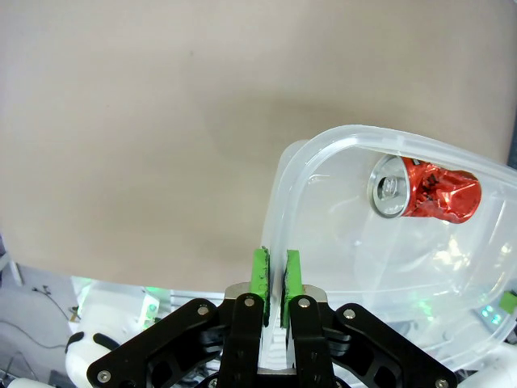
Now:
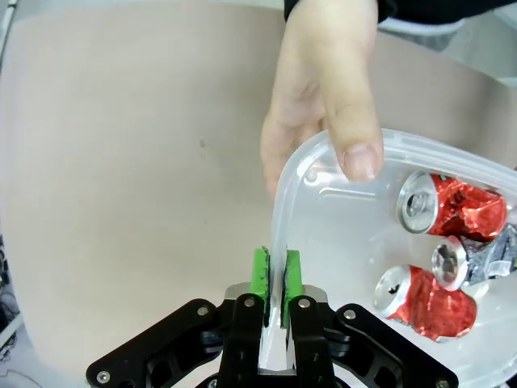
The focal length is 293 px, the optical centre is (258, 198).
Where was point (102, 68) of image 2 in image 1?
out of view
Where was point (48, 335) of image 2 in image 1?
[16, 217]
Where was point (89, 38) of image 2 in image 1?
out of view
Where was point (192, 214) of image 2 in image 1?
[177, 45]
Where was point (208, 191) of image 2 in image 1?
[196, 22]
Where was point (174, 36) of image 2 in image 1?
out of view
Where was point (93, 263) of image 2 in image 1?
[69, 112]
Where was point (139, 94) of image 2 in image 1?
out of view
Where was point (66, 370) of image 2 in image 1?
[34, 262]
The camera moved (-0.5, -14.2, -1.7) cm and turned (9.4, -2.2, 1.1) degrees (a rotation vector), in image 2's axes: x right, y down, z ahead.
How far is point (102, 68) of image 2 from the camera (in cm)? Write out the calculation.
Match in image 1: out of view, so can't triangulate
Estimated depth ~ 29.7 cm
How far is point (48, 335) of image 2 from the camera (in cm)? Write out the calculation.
Match in image 1: (16, 217)
Lens distortion: too large to triangulate
Estimated depth ~ 37.3 cm
